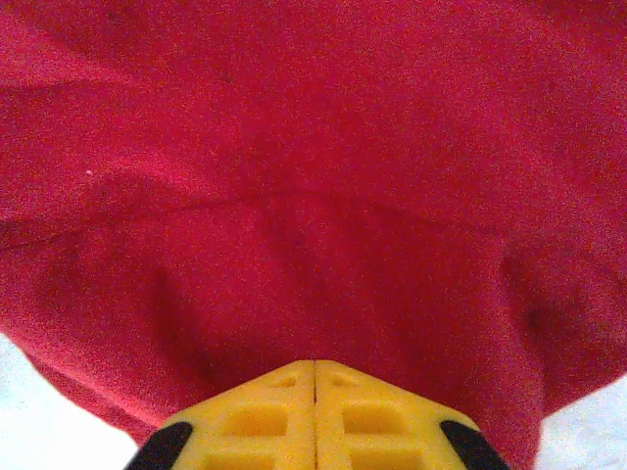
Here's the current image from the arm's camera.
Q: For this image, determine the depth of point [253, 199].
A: 10.8 cm
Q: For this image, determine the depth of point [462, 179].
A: 9.9 cm
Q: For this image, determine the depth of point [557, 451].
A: 12.0 cm
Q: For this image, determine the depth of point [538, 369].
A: 10.2 cm
